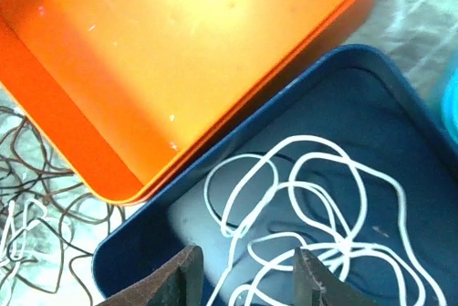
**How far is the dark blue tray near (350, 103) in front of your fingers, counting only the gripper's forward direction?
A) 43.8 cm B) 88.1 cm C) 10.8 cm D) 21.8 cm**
C

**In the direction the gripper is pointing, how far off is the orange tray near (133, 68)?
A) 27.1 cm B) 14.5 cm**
B

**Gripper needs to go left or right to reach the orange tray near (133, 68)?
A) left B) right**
A

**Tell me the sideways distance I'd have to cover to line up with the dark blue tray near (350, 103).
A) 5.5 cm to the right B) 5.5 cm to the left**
A

